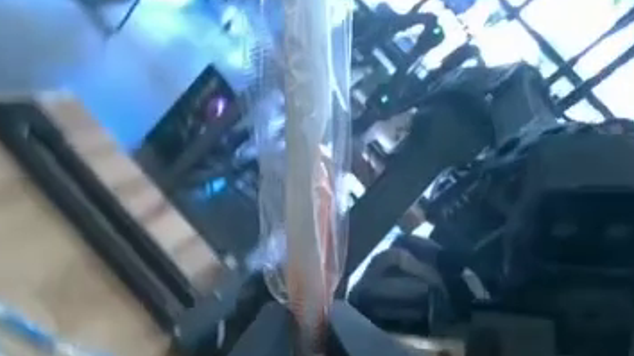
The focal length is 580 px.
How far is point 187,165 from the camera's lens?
1982 mm

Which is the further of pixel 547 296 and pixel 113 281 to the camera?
pixel 113 281

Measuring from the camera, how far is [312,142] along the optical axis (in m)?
0.100

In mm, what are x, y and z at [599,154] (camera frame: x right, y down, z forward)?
(107, -8, 234)

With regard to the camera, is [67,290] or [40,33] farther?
[40,33]

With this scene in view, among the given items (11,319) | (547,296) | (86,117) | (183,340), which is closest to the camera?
(547,296)

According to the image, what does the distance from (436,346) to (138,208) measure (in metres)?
0.556

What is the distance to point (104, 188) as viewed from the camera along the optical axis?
0.676 meters

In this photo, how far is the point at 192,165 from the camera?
1.982m

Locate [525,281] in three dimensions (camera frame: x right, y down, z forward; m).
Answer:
(0.084, 0.043, 0.242)

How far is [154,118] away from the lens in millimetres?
2818

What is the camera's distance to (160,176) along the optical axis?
2.422m

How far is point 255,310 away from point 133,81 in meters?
2.522

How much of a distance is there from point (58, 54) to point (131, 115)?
42.1 centimetres

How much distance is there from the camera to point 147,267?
645 millimetres

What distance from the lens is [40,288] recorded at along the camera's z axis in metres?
0.516

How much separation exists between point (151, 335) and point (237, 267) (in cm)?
19.8

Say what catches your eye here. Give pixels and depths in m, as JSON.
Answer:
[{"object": "wrapped toothbrush", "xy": [294, 160], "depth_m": 0.099}]
